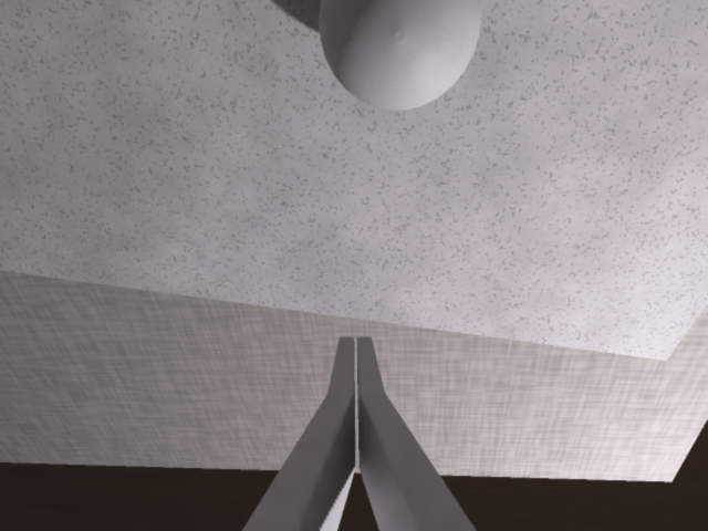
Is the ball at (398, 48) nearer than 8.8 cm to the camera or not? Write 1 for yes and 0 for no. 0
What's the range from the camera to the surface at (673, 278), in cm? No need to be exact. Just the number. 28
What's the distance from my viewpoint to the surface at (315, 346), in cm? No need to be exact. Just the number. 34
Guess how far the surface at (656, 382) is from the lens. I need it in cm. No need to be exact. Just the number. 33
